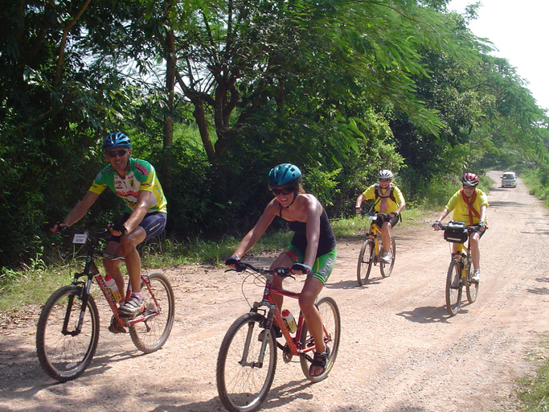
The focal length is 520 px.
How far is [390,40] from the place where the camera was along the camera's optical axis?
1111 cm

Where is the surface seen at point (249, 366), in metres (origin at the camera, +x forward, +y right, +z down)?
(4.00, -0.19, 1.23)

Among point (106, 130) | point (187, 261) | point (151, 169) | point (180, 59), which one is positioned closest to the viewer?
point (151, 169)

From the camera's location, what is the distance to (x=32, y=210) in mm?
8246

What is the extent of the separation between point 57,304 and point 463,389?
141 inches

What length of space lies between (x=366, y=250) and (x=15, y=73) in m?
6.51

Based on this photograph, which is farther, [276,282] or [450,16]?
[450,16]

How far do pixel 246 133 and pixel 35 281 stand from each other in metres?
6.50

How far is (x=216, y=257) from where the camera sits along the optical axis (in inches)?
412

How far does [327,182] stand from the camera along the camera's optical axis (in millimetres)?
15512

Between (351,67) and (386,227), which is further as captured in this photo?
(351,67)

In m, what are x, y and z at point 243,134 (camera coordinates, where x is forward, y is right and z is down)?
(12.96, -0.76, -1.76)

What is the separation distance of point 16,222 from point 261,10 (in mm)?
6953

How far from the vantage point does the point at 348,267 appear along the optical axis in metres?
10.7

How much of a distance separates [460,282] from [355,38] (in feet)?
19.7

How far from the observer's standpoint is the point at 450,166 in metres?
28.5

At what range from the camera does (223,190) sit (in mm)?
13401

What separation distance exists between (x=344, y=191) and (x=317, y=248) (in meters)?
15.0

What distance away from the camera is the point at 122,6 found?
377 inches

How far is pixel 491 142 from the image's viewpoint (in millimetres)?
35621

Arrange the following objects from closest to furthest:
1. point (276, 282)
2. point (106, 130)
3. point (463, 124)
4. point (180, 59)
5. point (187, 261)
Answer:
point (276, 282) < point (106, 130) < point (187, 261) < point (180, 59) < point (463, 124)

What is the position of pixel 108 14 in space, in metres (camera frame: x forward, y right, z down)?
(9.55, -3.02, -3.49)

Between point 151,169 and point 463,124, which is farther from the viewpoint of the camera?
point 463,124
